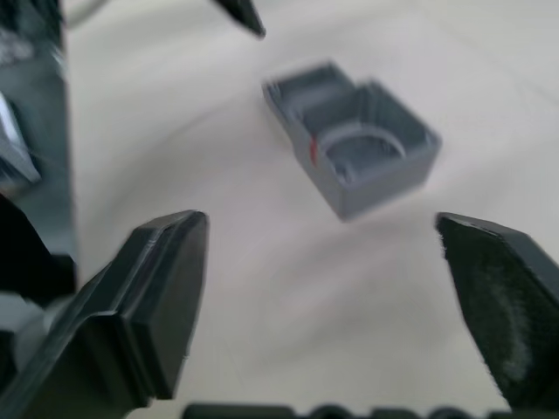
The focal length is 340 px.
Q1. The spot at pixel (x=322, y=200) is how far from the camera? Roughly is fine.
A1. 240mm

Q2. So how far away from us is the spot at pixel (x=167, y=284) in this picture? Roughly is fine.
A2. 65mm

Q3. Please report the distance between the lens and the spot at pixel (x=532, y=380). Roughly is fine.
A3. 63mm

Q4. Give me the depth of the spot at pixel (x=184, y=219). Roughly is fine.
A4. 82mm

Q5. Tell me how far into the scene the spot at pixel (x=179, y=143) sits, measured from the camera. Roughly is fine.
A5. 289mm

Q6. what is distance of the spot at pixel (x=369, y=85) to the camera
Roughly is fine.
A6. 263mm

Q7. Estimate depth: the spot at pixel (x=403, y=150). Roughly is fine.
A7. 243mm

